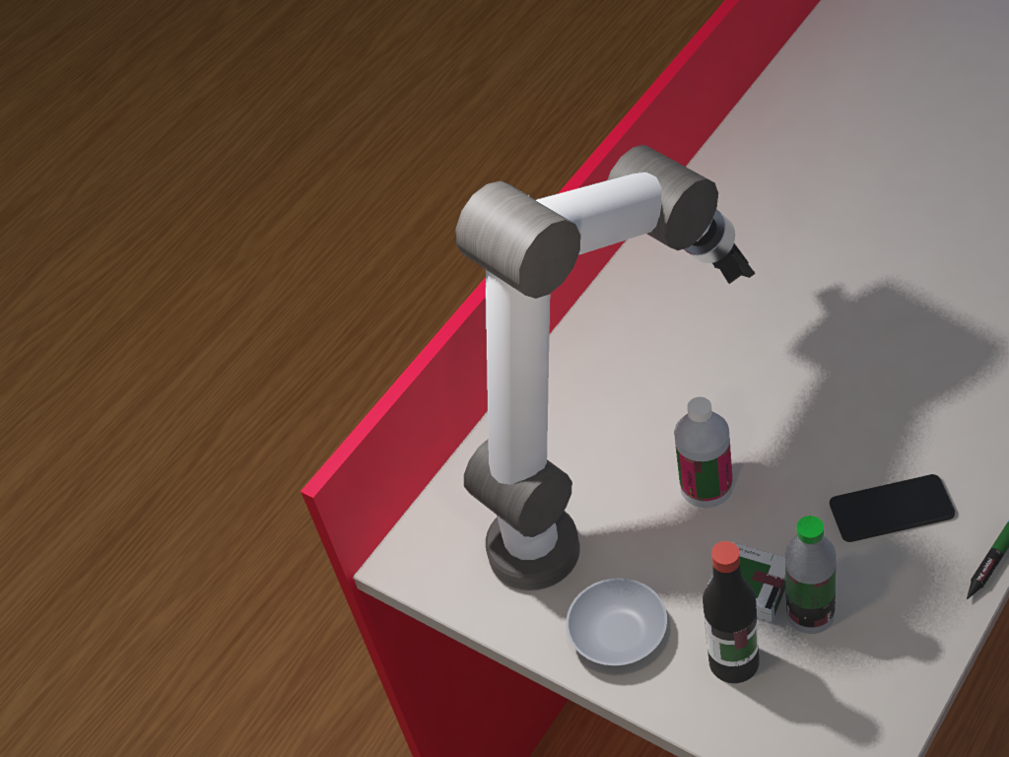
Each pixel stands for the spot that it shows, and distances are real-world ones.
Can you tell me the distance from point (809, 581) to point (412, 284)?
6.383 ft

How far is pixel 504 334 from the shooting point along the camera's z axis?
168.0 centimetres

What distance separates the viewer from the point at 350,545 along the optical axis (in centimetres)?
197.2

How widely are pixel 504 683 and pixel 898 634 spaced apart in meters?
0.869

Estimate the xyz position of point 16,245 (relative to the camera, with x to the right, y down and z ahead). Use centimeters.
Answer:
(-123.2, -33.4, 387.6)

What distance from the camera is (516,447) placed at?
70.36 inches

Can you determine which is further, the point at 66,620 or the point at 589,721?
the point at 66,620

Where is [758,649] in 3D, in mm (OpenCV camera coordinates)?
(298, 318, 1806)

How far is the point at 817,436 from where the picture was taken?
2.039 meters

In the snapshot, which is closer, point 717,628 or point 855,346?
point 717,628

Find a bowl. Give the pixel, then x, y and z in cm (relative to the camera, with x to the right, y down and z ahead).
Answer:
[616,621], at (13.8, 30.0, 189.6)

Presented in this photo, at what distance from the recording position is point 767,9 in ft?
8.109

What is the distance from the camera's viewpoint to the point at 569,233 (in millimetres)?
1606

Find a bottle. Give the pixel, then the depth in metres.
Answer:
(704, 455), 1.908 metres

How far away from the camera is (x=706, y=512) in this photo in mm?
1987

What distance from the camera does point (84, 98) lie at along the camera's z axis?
4.243m

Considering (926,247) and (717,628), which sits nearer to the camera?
(717,628)

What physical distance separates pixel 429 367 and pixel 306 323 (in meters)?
1.601

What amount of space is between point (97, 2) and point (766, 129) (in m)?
2.746
